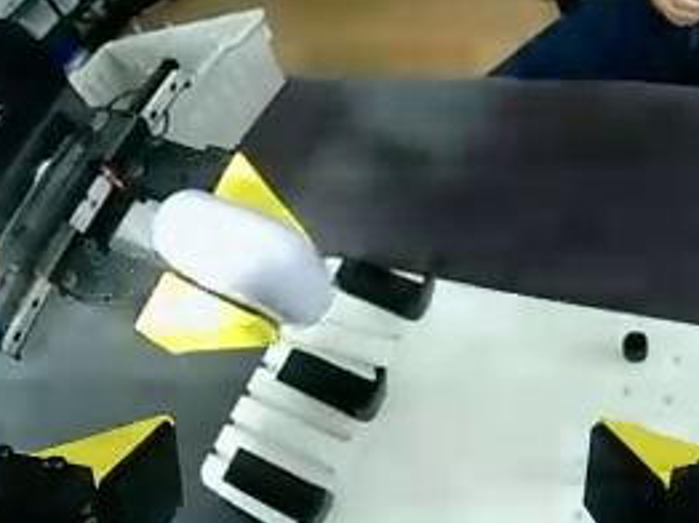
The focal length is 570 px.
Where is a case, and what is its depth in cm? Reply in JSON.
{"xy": [238, 260], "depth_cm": 14.5}
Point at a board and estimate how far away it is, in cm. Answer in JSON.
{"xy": [460, 422], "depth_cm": 25.5}
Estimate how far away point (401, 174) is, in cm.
39.1
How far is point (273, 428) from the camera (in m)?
0.29
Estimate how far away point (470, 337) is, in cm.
28.2
